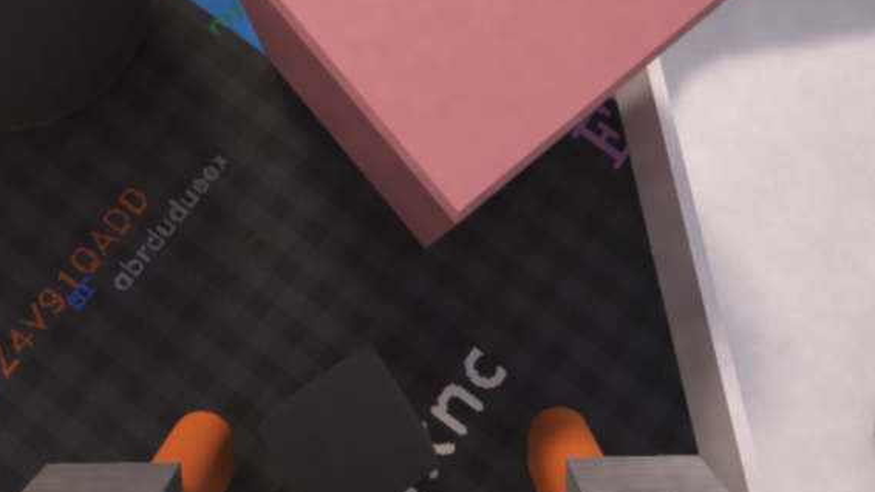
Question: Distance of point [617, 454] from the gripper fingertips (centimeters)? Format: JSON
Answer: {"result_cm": 5.9}

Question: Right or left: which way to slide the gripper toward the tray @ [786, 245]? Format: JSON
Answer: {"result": "right"}

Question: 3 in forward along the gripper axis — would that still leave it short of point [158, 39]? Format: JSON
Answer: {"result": false}

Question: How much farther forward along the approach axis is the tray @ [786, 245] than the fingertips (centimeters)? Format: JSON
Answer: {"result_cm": 2.6}

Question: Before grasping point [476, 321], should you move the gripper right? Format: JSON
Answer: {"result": true}

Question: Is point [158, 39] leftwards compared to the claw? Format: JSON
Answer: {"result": true}

